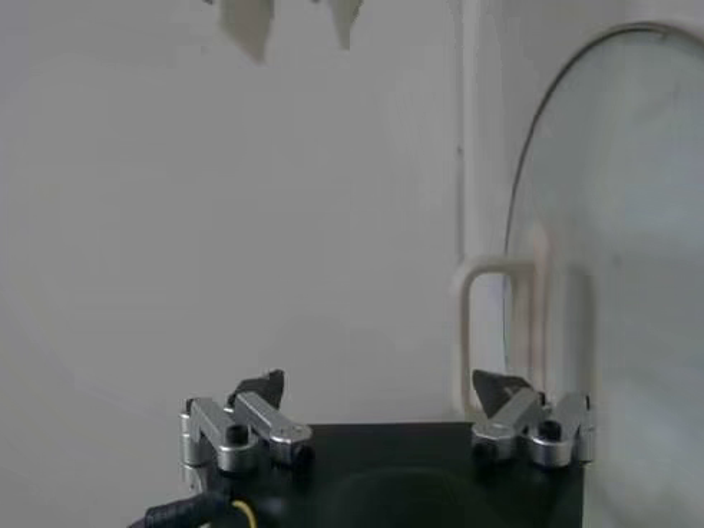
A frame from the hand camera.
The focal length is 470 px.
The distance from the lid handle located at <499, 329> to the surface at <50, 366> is 593 mm.
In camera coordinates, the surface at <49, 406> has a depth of 648 mm.
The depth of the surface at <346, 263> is 604 mm.
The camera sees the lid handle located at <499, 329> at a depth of 421 mm.
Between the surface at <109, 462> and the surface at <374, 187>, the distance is 531 mm.
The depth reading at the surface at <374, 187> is 590 mm.
